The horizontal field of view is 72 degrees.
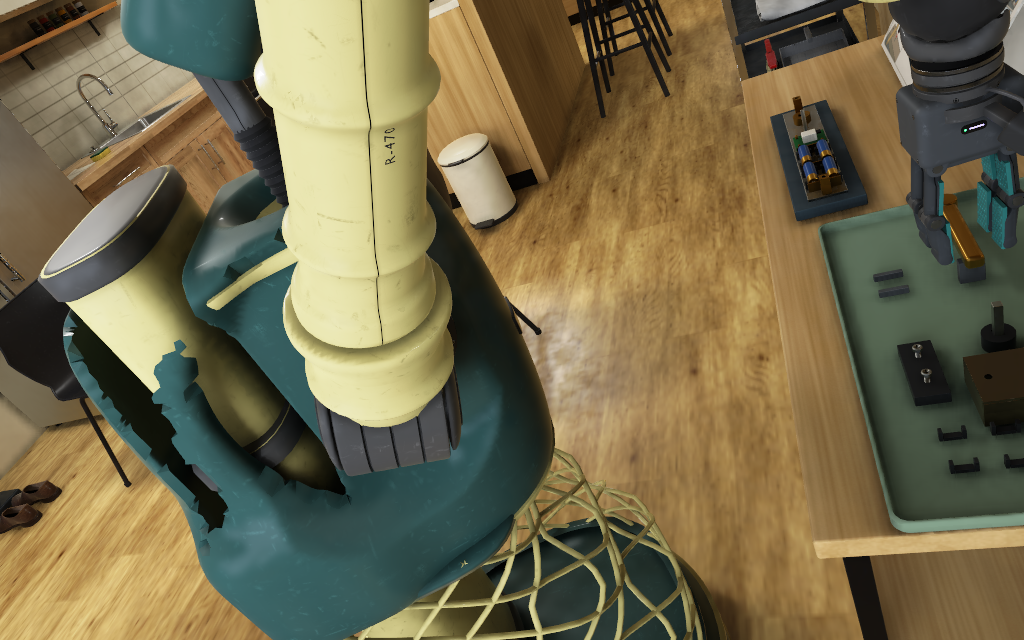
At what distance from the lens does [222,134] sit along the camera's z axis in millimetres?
4319

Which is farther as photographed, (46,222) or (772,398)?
(46,222)

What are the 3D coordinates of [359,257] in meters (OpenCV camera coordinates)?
(-0.100, -0.041, 0.461)

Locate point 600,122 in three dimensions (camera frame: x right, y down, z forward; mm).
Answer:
(467, -1042, 3699)

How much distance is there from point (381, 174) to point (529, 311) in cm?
216.1

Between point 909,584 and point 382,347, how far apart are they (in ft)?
2.17

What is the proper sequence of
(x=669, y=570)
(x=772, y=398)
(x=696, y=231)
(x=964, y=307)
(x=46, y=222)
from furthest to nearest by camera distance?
(x=46, y=222) > (x=696, y=231) > (x=772, y=398) > (x=669, y=570) > (x=964, y=307)

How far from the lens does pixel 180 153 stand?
3.98 metres

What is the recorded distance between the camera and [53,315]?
103.52 inches

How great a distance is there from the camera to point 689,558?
154.4 cm

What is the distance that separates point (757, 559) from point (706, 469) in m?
0.27

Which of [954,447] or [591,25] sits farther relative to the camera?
[591,25]

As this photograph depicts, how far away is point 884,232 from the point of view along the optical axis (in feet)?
2.85

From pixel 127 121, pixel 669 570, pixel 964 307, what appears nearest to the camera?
pixel 964 307

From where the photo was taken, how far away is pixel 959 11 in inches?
19.96

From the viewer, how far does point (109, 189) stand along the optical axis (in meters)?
3.52

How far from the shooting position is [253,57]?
645 millimetres

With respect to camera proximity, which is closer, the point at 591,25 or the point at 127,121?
the point at 591,25

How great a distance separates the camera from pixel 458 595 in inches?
41.83

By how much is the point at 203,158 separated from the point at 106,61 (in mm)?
974

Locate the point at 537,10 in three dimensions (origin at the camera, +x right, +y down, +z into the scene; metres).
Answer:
(0.138, -1.673, 3.790)

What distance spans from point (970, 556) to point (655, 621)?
1.902 ft

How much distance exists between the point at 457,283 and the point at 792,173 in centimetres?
57.2
